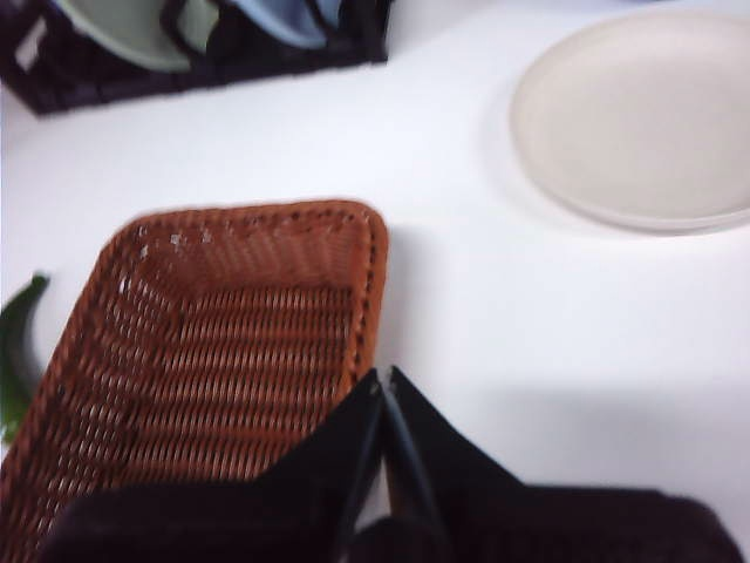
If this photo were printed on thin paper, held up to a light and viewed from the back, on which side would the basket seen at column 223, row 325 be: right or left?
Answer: right
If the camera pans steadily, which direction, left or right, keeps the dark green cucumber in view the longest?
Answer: left
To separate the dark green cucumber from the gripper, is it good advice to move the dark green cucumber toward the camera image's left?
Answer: yes
